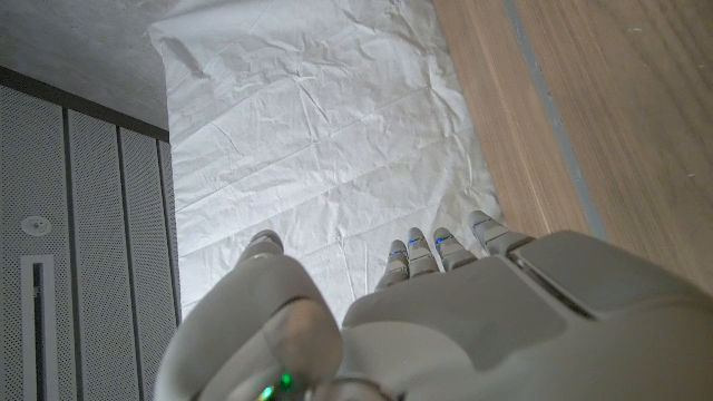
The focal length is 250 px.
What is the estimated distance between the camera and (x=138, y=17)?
955 millimetres

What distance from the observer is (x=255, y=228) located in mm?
637

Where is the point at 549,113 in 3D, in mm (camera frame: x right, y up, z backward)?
(192, 92, -247)

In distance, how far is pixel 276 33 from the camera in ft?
2.28

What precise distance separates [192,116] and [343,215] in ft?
1.95

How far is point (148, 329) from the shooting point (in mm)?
1210

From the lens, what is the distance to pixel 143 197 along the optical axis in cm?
135.2

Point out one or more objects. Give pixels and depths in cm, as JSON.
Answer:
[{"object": "white backdrop cloth", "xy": [323, 133], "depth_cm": 60.6}]

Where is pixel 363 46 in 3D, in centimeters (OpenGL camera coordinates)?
(1.4, 37.1, -59.7)

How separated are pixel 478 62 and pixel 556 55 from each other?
0.672ft

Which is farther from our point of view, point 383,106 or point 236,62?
point 236,62

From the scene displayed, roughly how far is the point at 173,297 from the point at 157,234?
13.15 inches

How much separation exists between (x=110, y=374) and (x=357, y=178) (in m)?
1.35

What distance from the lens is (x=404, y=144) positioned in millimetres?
546

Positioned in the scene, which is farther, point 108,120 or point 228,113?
point 108,120

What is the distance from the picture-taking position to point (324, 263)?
563 millimetres

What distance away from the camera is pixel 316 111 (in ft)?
2.03

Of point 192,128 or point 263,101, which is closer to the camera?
point 263,101
